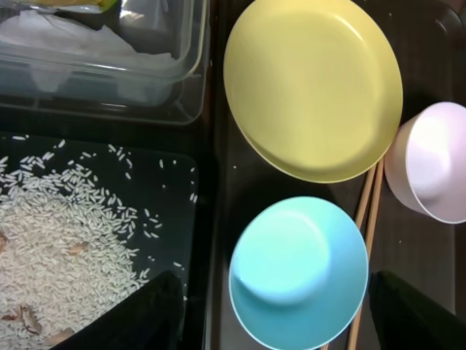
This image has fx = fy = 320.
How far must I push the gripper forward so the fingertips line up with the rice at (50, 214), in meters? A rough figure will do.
The remaining forward travel before the fingers are even with the rice at (50, 214) is 0.12 meters.
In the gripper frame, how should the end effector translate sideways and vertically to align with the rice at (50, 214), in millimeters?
The sideways and vertical offset from the gripper's axis to the rice at (50, 214) is 163 millimeters left and 54 millimeters down.
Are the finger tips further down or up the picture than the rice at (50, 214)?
In the picture, the finger tips appear further down.
